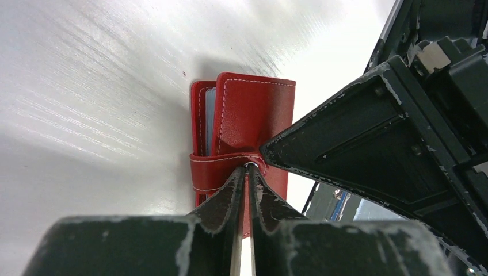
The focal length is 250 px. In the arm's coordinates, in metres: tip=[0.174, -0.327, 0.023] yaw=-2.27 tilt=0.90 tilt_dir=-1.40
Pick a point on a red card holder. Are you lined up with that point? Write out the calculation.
Red card holder: at (255, 100)
Where the gripper would land, going straight down: (224, 160)
Gap right in the image: about 0.008 m
Gap up in the image: about 0.040 m
Image right, in the arm's axes = (cos(yaw), sin(yaw)) = (cos(-2.27), sin(-2.27)) = (-0.644, -0.765)
Image up, in the arm's axes = (-sin(yaw), cos(yaw)) = (0.765, -0.644)
Move = gap right * image right + gap up * image up = 0.008 * (-0.644, -0.765) + 0.040 * (0.765, -0.644) = (0.025, -0.032) m
Goal = tip + move = (0.174, -0.327) + (0.025, -0.032) = (0.199, -0.359) m
Distance to move = sqrt(0.025^2 + (-0.032)^2) = 0.041 m
Lined up (within 0.02 m)? 0.041 >= 0.02, so no
